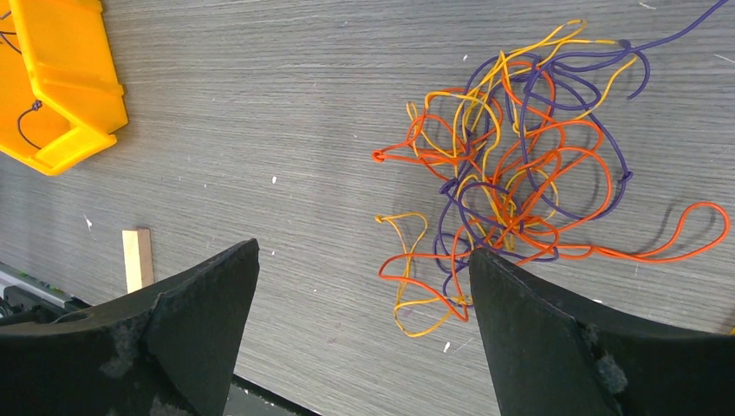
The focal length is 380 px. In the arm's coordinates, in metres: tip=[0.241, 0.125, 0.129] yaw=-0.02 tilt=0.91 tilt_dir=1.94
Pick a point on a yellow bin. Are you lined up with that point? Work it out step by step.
Yellow bin: pixel (62, 106)
Spot straight below the gripper: (441, 224)
Offset right in the image ≈ -0.317 m
Offset up in the image ≈ 0.095 m
Image right, in the arm's axes = (cos(yaw), sin(yaw)) = (cos(-0.02), sin(-0.02)) = (1.000, -0.020)
Image up, in the arm's axes = (-sin(yaw), cos(yaw)) = (0.020, 1.000)
Move = offset right × image right + offset up × image up = -0.317 × (1.000, -0.020) + 0.095 × (0.020, 1.000) = (-0.315, 0.101) m
Goal = tip + move = (0.241, 0.125) + (-0.315, 0.101) = (-0.074, 0.226) m
Distance to move = √((-0.315)² + 0.101²) = 0.331 m
Lined up (within 0.02 m)? 0.331 ≥ 0.02, so no
